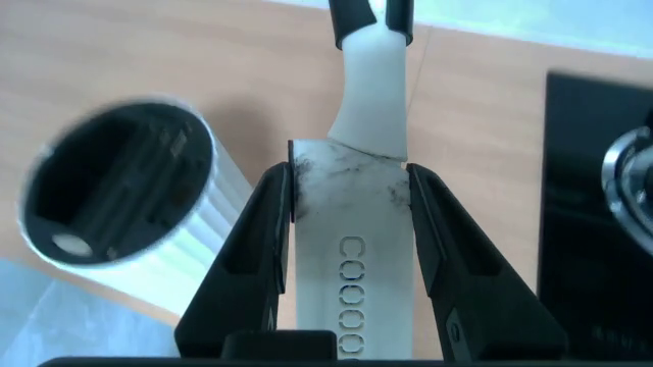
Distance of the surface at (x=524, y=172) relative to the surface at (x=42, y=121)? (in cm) ~79.1 cm
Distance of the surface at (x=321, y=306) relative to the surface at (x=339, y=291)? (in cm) ~0.9 cm
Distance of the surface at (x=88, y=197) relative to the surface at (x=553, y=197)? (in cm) ~51.9 cm
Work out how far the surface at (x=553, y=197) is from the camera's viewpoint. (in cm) ~43.3 cm
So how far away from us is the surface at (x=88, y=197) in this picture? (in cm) ~26.3 cm
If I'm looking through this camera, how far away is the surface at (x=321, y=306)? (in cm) ~13.2 cm
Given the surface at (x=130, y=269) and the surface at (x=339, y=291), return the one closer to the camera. the surface at (x=339, y=291)
